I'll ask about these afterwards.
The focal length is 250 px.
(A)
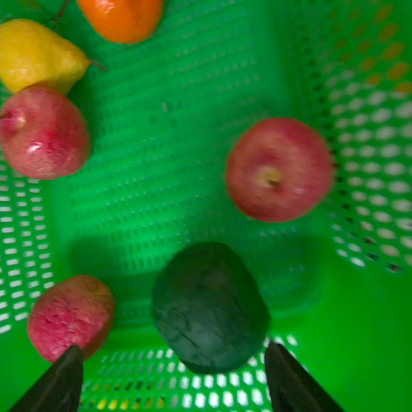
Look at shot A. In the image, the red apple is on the right.
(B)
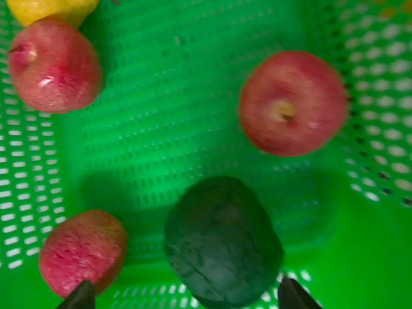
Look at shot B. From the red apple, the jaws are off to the left as seen in the photo.
